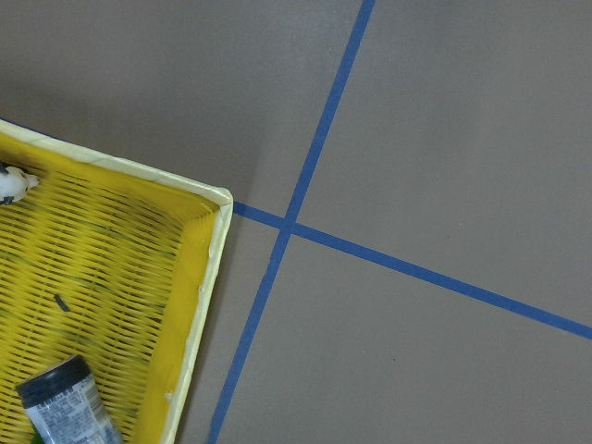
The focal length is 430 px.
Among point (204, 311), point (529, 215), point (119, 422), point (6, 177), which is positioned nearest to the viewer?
point (204, 311)

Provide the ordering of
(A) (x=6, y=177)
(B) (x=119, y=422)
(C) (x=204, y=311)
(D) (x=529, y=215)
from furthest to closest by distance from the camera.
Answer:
(D) (x=529, y=215), (B) (x=119, y=422), (A) (x=6, y=177), (C) (x=204, y=311)

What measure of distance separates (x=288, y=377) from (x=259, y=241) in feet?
0.39

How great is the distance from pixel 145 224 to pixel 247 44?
0.562ft

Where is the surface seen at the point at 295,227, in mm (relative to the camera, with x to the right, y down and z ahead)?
(-1, 6, 364)

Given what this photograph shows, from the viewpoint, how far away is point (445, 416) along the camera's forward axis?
0.38 m

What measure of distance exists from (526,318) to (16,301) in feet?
1.42

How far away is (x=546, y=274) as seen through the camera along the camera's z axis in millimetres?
379

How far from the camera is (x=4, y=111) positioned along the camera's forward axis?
0.35 metres

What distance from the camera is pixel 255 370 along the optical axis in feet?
1.19

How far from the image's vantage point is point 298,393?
367mm

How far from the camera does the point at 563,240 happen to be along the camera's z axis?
37.9 cm

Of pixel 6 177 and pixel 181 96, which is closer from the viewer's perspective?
pixel 6 177

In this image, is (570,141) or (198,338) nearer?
(198,338)

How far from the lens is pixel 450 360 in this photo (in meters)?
0.38

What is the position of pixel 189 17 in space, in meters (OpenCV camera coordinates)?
(-0.089, -0.169, 0.355)

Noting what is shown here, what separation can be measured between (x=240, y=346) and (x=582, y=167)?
0.34m

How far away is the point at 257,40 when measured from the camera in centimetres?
35.9

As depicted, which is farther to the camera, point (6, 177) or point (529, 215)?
point (529, 215)

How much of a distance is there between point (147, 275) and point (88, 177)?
0.290 feet

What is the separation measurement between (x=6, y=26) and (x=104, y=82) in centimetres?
9.1

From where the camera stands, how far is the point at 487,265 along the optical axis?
376 millimetres

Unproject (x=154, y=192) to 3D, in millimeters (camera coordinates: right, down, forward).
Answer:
(-100, -20, 303)
